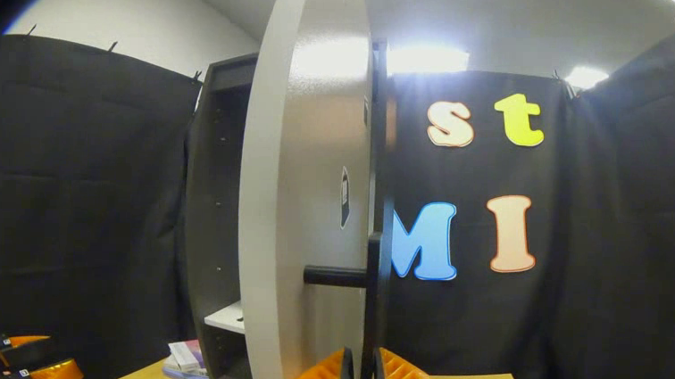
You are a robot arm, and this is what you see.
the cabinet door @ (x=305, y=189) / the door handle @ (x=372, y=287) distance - 6.1 cm
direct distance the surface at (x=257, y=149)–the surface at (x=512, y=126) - 110.2 cm
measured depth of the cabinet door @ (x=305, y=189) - 13.8 cm
